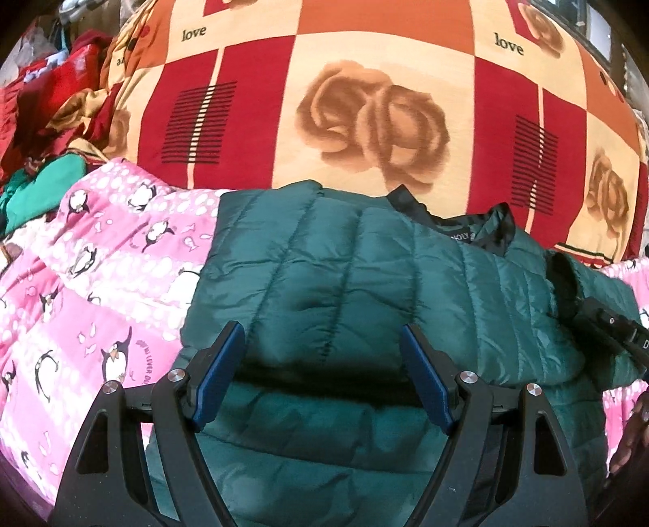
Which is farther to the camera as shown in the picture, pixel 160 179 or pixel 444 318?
pixel 160 179

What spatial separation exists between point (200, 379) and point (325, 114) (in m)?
0.312

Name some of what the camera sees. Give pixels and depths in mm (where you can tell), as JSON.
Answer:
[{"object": "pink penguin-print quilt", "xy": [81, 284]}, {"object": "green quilted puffer jacket", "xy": [325, 264], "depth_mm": 173}]

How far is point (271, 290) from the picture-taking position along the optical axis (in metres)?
0.155

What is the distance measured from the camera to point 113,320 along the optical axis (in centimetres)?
17.2

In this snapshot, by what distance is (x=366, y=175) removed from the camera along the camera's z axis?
0.294 meters

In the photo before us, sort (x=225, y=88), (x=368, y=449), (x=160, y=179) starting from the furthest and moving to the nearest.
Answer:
(x=160, y=179) → (x=225, y=88) → (x=368, y=449)

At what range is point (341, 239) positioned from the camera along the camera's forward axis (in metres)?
0.190

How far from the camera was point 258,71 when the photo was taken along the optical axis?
0.274 meters

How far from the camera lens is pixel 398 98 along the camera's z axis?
25.6 centimetres

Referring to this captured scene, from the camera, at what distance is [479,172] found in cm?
26.9

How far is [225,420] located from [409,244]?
18.5 cm

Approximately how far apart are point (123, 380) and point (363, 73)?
412mm

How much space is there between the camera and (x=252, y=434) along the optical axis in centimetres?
11.2

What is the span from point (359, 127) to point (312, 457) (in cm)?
32.8

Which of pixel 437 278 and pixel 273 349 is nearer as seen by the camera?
pixel 273 349

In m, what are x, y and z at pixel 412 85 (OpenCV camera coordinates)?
(0.118, -0.233, 0.246)

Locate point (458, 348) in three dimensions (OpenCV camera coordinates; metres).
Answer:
(0.086, 0.052, 0.135)
